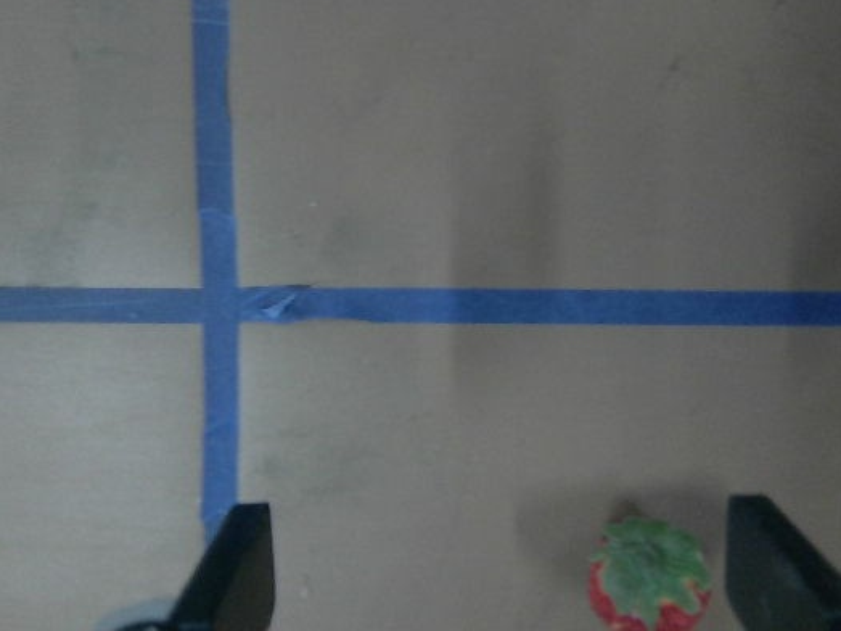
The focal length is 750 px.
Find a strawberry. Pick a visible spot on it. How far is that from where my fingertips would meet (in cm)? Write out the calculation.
Where the fingertips would meet: at (494, 516), depth ≈ 16.0 cm
Strawberry: at (648, 573), depth ≈ 19.4 cm
Ahead = object depth - fingertip depth = 19.4 - 16.0 = 3.4 cm
Right of the fingertips ≈ 4.3 cm
Down from the fingertips ≈ 2.7 cm
Total distance = sqrt(ahead^2 + right^2 + down^2) = sqrt(3.4^2 + 4.3^2 + 2.7^2) = 6.1 cm
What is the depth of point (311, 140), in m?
0.202
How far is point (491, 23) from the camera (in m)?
0.199
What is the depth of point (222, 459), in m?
0.213
